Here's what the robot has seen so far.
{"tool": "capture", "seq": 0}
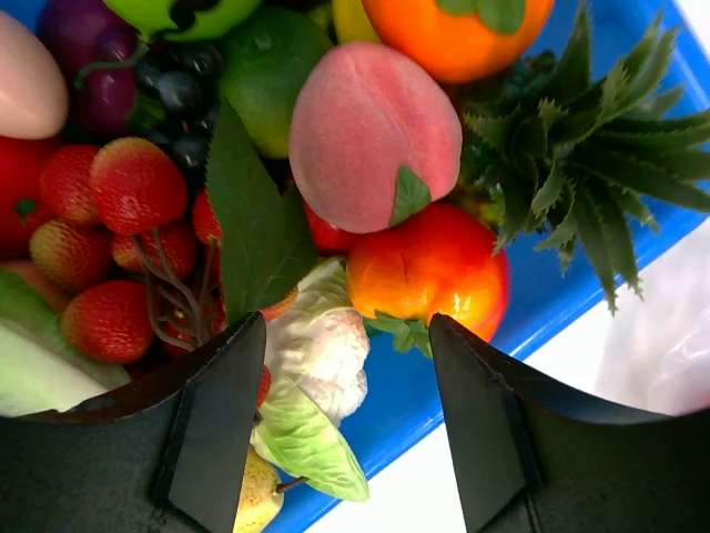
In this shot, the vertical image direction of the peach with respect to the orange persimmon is up.
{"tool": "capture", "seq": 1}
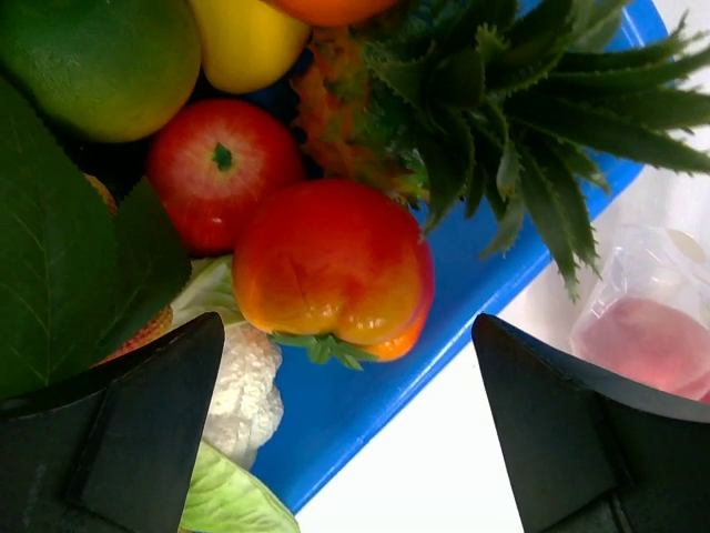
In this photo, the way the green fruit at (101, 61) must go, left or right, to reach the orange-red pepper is right.
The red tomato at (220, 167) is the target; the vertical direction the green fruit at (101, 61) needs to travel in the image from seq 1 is down.
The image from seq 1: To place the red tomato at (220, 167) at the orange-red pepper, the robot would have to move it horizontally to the right in the image.
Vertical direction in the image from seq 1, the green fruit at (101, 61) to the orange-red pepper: down.
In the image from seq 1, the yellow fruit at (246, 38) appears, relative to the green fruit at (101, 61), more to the right.
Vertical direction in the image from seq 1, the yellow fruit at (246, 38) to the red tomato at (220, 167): down.
